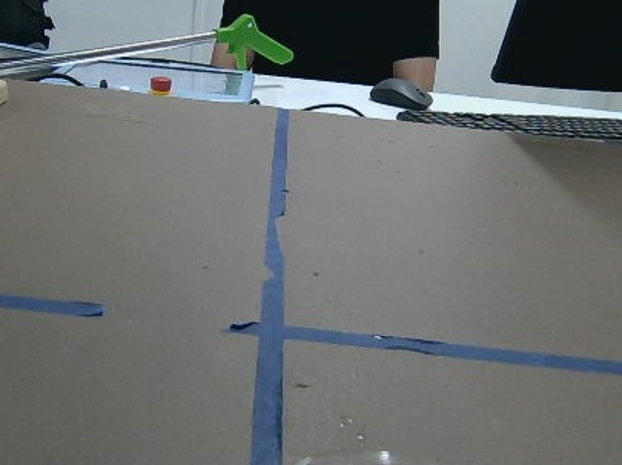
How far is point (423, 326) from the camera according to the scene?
326mm

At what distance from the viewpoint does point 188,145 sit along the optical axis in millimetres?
529

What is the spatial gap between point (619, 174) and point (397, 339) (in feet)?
1.226

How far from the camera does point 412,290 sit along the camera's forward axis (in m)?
0.357

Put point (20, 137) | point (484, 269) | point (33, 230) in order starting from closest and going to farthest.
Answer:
point (33, 230) → point (484, 269) → point (20, 137)

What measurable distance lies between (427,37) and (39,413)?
142.0 centimetres

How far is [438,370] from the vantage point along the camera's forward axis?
0.293m

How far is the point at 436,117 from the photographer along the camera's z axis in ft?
3.579

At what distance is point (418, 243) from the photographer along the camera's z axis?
0.414 m

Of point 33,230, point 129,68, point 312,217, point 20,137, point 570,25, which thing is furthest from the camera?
point 129,68

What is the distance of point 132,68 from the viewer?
1.105 meters

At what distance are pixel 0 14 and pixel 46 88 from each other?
0.935 m

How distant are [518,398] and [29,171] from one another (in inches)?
12.43

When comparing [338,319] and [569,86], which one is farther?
[569,86]

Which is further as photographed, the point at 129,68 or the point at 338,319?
the point at 129,68

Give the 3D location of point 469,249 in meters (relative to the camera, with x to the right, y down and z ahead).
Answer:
(0.089, 0.010, 0.415)

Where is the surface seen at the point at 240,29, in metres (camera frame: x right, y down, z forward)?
(-0.116, -0.332, 1.154)

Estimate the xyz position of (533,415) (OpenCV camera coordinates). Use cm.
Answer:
(8.3, 6.8, 27.4)

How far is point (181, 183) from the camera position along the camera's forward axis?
454 millimetres

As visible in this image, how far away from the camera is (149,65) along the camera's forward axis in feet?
3.755

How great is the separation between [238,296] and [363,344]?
0.203 ft

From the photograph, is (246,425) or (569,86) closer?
(246,425)
